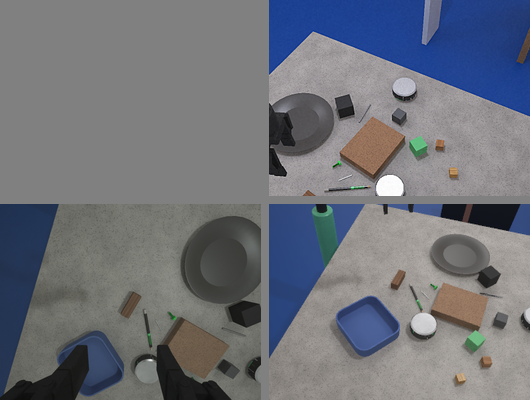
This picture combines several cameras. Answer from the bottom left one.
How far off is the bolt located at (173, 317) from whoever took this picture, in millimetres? I'd say 414 millimetres.
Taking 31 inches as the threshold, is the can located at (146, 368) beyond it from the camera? No.
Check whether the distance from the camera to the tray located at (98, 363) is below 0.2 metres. No.
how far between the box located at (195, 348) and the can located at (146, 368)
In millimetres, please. Straight line: 158 millimetres.
